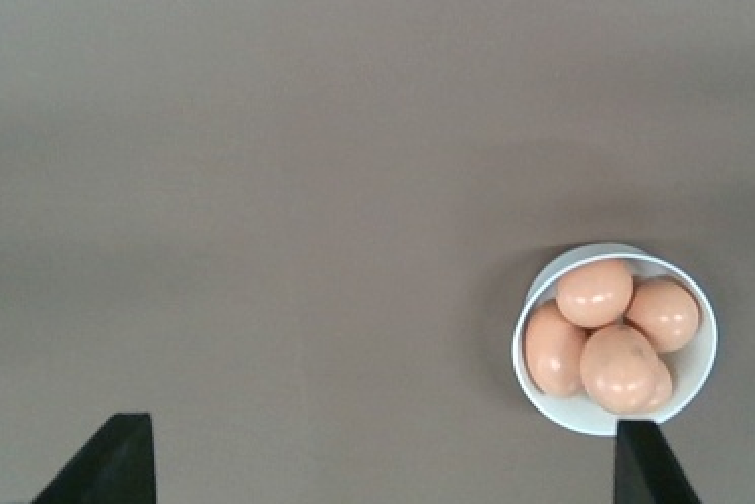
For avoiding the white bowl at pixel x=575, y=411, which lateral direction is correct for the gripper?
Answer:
left
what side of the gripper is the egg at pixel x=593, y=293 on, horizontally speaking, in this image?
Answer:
right
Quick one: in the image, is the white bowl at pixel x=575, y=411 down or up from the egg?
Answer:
down
